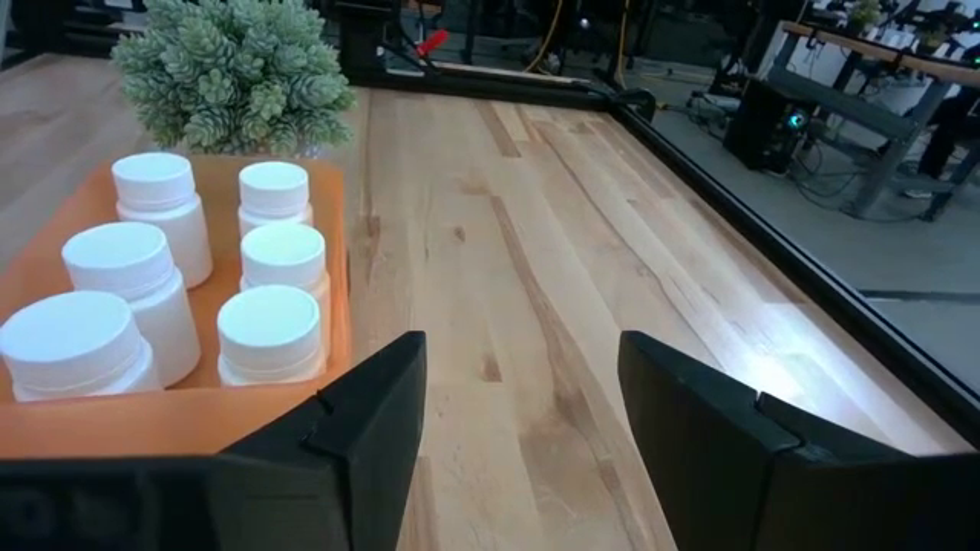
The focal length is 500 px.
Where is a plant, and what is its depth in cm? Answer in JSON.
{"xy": [236, 89], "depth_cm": 31.3}
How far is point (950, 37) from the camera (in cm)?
275.7
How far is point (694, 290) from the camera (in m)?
0.385
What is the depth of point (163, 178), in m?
0.256
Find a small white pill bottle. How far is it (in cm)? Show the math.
Pixel: (273, 182)
Endpoints: (241, 201), (308, 191)
Apparent span = sqrt((308 - 241)**2 + (201 - 191)**2) = 68 px
Actual span ~ 3.1 cm
Distance from the camera = focal length * actual span / apparent span = 500 * 3.1 / 68 = 22.8 cm
